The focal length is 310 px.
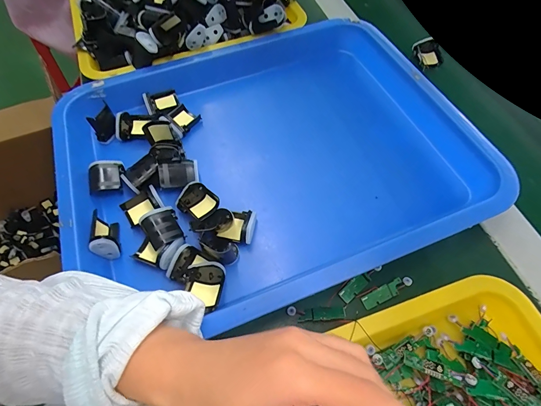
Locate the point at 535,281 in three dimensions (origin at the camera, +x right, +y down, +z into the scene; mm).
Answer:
(252, 75, 292)

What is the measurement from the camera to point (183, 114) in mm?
392

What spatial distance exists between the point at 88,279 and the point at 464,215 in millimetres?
340

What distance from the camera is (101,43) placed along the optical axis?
16.49 inches

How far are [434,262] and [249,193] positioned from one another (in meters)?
0.20

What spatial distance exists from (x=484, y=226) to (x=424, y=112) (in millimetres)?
150

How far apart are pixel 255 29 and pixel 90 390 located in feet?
1.46

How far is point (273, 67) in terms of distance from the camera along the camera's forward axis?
435 millimetres

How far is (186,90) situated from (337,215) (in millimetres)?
260

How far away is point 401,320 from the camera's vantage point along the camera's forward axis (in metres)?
0.26

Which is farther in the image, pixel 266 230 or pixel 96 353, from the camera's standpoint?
pixel 266 230

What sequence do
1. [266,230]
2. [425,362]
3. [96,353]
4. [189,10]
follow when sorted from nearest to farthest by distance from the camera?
1. [96,353]
2. [425,362]
3. [266,230]
4. [189,10]

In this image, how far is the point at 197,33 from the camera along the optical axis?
0.41 meters

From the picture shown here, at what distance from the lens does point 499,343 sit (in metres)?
0.26

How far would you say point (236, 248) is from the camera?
30.8 centimetres

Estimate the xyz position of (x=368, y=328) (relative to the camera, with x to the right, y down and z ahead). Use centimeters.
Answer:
(8.0, 10.3, 25.1)

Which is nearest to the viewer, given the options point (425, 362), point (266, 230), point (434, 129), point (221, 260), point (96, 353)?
point (96, 353)

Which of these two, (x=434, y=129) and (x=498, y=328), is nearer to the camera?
(x=498, y=328)

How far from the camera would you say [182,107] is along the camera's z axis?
395 mm

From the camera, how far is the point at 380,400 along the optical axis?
13.7 centimetres

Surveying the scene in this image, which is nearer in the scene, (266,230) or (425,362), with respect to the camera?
(425,362)

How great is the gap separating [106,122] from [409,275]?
0.38 meters

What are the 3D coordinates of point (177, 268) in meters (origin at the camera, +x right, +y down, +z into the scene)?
(-0.089, 0.063, 0.294)
